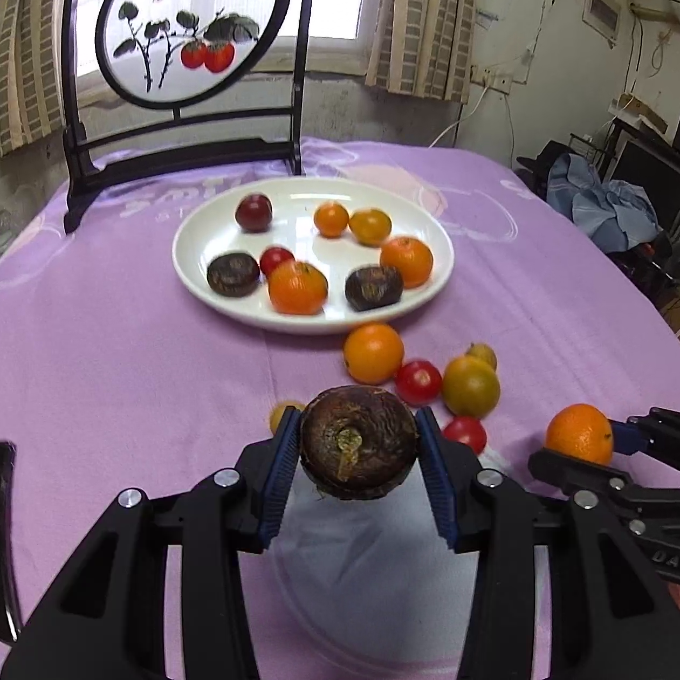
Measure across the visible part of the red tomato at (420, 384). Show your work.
Physical span ≈ 2.9 cm
Edges: (402, 366), (434, 398)
Span in pixels = √((434 − 402)² + (398 − 366)²) = 45 px
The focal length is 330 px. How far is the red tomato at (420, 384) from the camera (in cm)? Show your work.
Distance = focal length × physical span ÷ span in pixels = 330 × 2.9 ÷ 45 = 21.3 cm
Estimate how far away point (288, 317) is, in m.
0.20
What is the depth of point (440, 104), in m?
0.95
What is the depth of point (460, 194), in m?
0.45
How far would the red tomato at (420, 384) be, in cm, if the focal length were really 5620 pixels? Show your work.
Distance = focal length × physical span ÷ span in pixels = 5620 × 2.9 ÷ 45 = 362.2 cm
